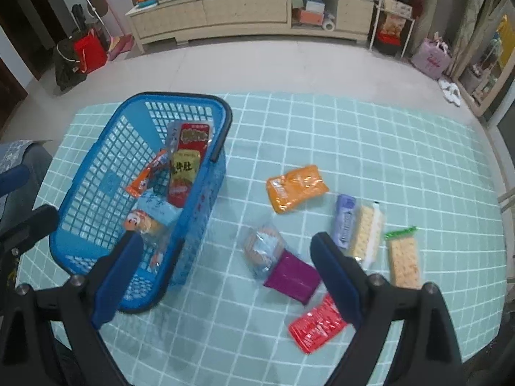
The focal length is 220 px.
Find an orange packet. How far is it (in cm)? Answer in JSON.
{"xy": [296, 187], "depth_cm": 31.6}
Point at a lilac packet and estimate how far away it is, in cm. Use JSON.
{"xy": [345, 220], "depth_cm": 26.9}
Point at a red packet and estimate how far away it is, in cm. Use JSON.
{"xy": [317, 324], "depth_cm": 22.0}
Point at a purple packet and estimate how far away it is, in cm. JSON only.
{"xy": [292, 274], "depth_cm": 24.5}
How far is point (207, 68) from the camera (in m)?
1.217
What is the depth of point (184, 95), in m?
0.274
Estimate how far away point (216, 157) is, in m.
0.225
